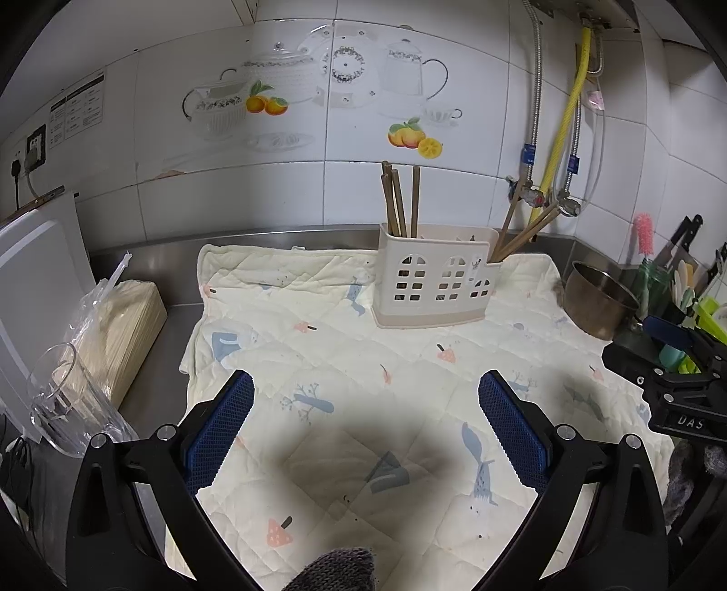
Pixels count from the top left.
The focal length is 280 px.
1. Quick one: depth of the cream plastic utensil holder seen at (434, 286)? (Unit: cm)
Measured from the camera, the cream plastic utensil holder seen at (434, 286) is 38.7 cm away.
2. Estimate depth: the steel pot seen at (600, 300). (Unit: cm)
From where the picture was taken, the steel pot seen at (600, 300) is about 37.8 cm away.
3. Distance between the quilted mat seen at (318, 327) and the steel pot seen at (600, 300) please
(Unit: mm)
The segment joining the quilted mat seen at (318, 327) and the steel pot seen at (600, 300) has a length of 497 mm.
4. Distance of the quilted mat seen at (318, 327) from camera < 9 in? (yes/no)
No.
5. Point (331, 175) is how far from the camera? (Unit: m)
Along the camera's viewing axis, point (331, 175) is 0.417 m out.
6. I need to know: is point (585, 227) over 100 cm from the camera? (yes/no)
No.
